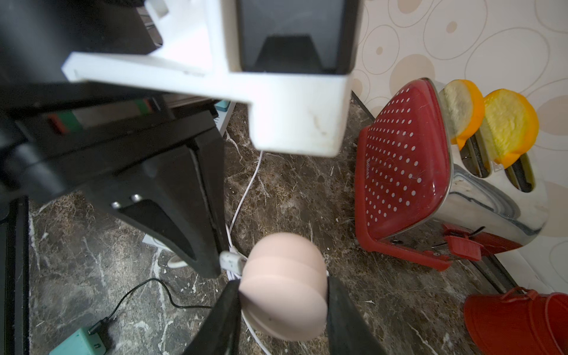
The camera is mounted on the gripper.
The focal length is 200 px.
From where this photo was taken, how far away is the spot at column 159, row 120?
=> 8.2 cm
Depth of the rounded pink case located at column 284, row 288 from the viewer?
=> 7.9 cm
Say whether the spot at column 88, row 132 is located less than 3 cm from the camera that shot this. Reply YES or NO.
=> NO
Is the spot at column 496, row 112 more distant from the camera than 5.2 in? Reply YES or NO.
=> YES
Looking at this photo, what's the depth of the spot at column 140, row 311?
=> 28.2 cm
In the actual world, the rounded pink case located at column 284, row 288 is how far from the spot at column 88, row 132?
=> 8.3 cm
